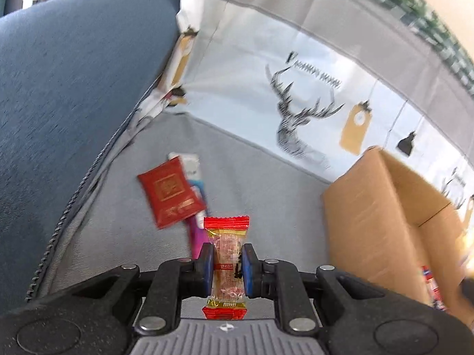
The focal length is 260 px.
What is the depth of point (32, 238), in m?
0.14
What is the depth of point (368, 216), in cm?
29.3
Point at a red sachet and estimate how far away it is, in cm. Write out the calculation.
Position in the image: (171, 199)
Endpoints: (149, 203), (188, 184)
Size in the image = √((188 - 149)² + (203 - 184)²) = 43 px
Real size ≈ 5.1 cm
Distance = focal length · real size / size in the image = 260 · 5.1 / 43 = 30.8 cm
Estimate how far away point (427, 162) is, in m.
0.56
